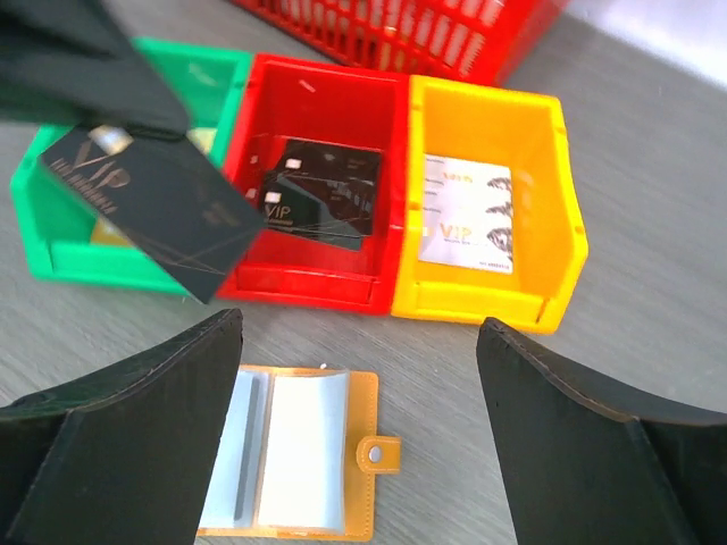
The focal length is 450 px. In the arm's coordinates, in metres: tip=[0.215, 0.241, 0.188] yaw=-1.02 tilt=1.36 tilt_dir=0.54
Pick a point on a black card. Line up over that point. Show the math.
Black card: at (160, 192)
Going straight down, the gripper lands at: (345, 408)
Error right in the image ~ -0.080 m
Error up in the image ~ 0.057 m
Image right, in the arm's axes = (cos(yaw), sin(yaw)) = (cos(-1.02), sin(-1.02)) = (0.523, -0.852)
Image up, in the arm's axes = (-sin(yaw), cos(yaw)) = (0.852, 0.523)
Move = error right * image right + error up * image up = -0.080 * (0.523, -0.852) + 0.057 * (0.852, 0.523) = (0.007, 0.098) m
Target = tip + move = (0.215, 0.241) + (0.007, 0.098) = (0.222, 0.339) m
Length of the move = sqrt(0.007**2 + 0.098**2) = 0.098 m
Lined up before moving (within 0.02 m)? 0.098 >= 0.02, so no
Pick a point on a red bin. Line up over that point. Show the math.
Red bin: at (466, 40)
Going straight down, the gripper lands at: (345, 408)
Error right in the image ~ 0.080 m
Error up in the image ~ 0.253 m
Image right, in the arm's axes = (cos(yaw), sin(yaw)) = (cos(-1.02), sin(-1.02)) = (0.523, -0.852)
Image up, in the arm's axes = (-sin(yaw), cos(yaw)) = (0.852, 0.523)
Move = error right * image right + error up * image up = 0.080 * (0.523, -0.852) + 0.253 * (0.852, 0.523) = (0.257, 0.064) m
Target = tip + move = (0.215, 0.241) + (0.257, 0.064) = (0.472, 0.305) m
Length of the move = sqrt(0.257**2 + 0.064**2) = 0.265 m
Lined up before moving (within 0.02 m)? 0.265 >= 0.02, so no
